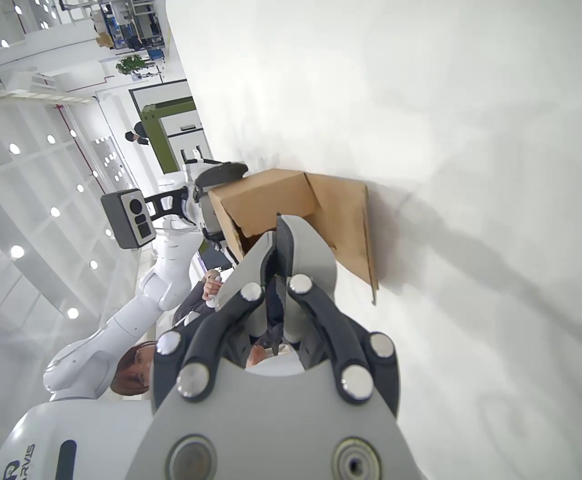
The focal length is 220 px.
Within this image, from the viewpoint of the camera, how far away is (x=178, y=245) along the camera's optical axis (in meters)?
0.446

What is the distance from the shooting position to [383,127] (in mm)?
102

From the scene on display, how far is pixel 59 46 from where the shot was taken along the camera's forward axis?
145.35 inches

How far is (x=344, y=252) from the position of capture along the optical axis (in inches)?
6.74

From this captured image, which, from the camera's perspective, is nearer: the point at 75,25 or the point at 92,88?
the point at 75,25

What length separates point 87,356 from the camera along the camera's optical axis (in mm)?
463

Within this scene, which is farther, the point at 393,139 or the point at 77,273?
the point at 77,273

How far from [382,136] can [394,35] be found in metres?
0.040

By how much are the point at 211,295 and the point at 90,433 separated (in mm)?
599

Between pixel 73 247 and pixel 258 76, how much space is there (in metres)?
6.569

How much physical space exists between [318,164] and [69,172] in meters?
7.531

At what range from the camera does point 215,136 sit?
48.6 cm

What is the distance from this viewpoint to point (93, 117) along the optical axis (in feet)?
17.861

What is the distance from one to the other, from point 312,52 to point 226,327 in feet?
0.495

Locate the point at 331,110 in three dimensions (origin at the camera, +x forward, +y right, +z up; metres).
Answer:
(0.131, 0.029, 0.070)

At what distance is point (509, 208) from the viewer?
67mm

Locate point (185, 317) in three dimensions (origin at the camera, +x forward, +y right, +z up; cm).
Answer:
(91.8, -42.2, -39.8)

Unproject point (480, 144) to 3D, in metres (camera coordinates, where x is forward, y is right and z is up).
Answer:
(0.068, 0.067, 0.027)

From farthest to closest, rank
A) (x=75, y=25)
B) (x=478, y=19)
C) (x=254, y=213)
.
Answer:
1. (x=75, y=25)
2. (x=254, y=213)
3. (x=478, y=19)

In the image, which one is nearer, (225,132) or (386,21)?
(386,21)

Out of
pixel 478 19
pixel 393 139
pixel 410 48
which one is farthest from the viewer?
pixel 393 139

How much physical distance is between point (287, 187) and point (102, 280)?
22.621ft

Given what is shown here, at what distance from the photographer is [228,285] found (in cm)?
9.1
